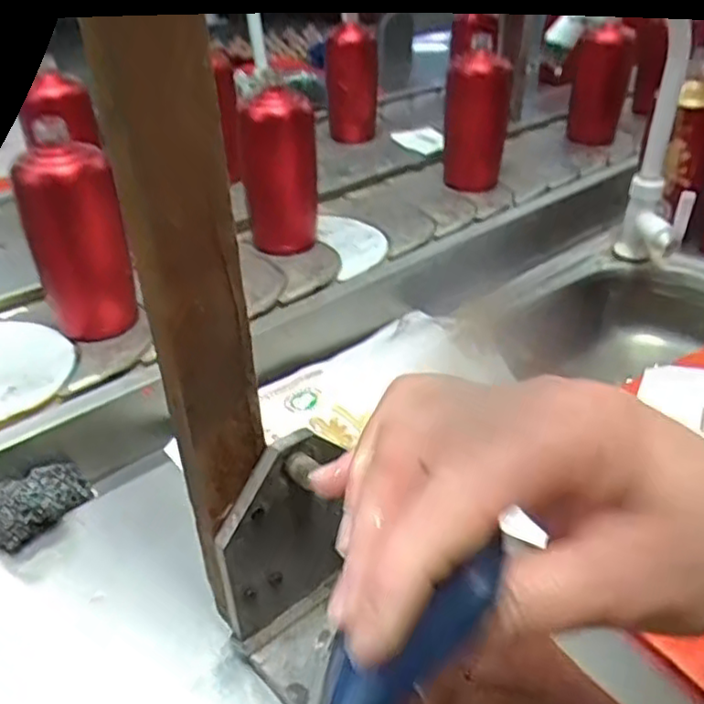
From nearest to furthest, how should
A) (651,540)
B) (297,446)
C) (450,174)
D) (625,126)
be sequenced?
(651,540)
(297,446)
(450,174)
(625,126)

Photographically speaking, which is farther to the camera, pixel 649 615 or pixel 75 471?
pixel 75 471

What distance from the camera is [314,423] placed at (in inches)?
22.59

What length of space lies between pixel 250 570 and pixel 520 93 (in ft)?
3.157

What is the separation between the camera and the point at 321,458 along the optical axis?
36.0 cm

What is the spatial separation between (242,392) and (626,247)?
625mm

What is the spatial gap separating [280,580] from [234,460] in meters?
0.087

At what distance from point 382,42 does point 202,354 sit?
4.494ft

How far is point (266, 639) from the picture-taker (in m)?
0.385

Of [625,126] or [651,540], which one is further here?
[625,126]

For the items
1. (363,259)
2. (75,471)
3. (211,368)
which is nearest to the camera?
(211,368)

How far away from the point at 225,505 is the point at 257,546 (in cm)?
3.1

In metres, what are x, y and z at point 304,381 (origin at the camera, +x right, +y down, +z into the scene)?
(-0.043, 0.027, 0.616)

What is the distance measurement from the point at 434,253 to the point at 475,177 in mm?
227

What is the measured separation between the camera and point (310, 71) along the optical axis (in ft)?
4.548

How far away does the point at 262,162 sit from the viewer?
2.375ft

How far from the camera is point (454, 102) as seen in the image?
2.857ft

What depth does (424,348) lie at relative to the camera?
657 mm

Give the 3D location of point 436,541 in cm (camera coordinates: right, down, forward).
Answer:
(2.0, 4.4, 15.7)

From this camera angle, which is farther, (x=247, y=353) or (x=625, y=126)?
(x=625, y=126)

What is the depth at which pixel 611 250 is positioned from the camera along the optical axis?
2.762 feet

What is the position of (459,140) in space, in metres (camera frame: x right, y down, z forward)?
(0.142, -0.280, 0.902)

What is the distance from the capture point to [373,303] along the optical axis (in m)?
0.727
